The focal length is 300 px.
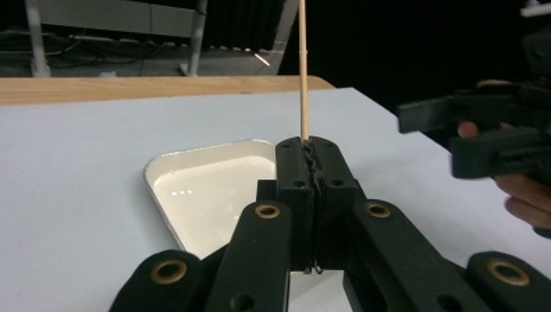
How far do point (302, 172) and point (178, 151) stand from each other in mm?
218

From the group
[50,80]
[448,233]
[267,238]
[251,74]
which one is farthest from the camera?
[251,74]

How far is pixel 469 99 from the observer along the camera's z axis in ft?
0.755

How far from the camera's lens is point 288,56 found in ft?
4.609

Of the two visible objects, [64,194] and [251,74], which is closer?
[64,194]

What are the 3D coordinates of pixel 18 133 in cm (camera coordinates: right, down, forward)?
(-22.7, -2.0, 26.5)

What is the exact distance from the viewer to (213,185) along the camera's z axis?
0.928 feet

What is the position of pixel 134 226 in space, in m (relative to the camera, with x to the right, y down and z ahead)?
(-0.106, 0.053, 0.226)

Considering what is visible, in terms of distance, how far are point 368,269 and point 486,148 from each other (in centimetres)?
12.8

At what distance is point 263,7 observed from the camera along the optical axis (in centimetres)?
234.3

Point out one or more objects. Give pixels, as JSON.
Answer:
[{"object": "thin wooden skewer", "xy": [302, 55]}]

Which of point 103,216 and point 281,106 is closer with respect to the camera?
point 103,216

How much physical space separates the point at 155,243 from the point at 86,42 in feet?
6.636

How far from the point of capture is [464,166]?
0.160 m

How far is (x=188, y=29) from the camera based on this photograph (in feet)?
5.572

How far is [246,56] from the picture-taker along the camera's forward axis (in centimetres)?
246.7

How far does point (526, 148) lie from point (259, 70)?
226.4 cm

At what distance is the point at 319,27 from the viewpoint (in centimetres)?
120.4
